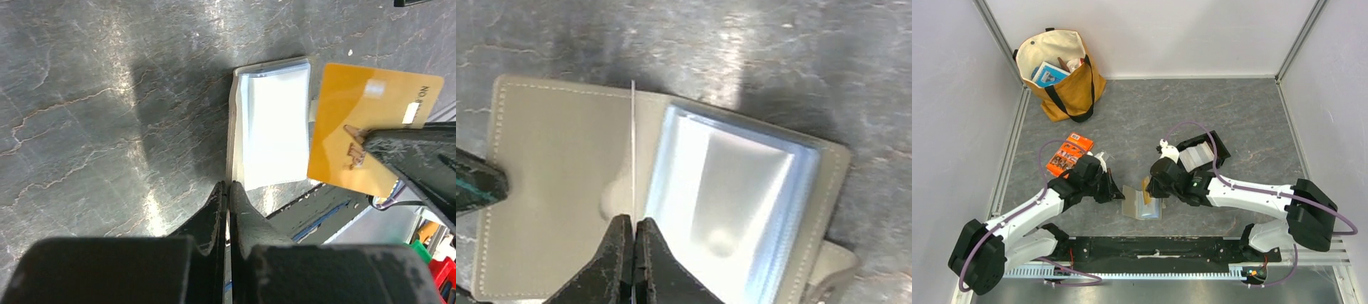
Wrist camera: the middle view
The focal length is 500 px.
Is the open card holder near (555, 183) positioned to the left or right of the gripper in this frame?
left
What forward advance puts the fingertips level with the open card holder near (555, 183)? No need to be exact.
5 cm
